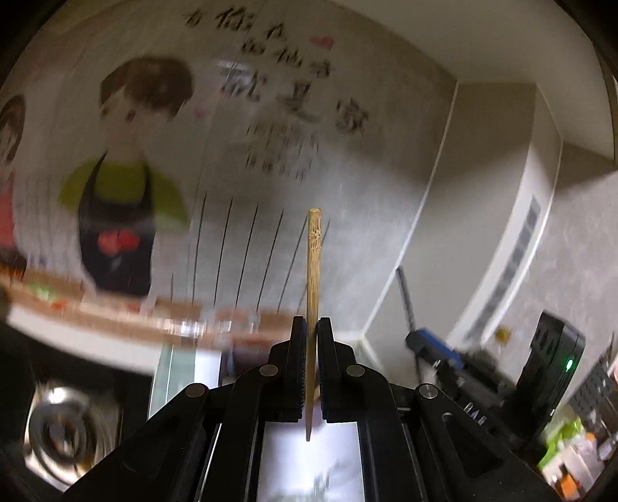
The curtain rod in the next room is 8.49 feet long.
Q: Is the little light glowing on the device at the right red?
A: No, it's green.
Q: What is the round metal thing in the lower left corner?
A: It looks like a gas stove burner.
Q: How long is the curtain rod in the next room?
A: 8.49 feet
Q: How far off is the illustrated wall @ [240, 162] from whoever took this picture in centimetres?
A: Its depth is about 30.9 cm.
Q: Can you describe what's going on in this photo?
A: A black gripper holds a thin wooden stick upright in a kitchen, with a gas burner at the left and a cartoon figure and Chinese writing on the wall behind.
Q: Find the depth of pixel [398, 383]. Report lengths in centimetres.
A: About 41.5 cm from the camera.
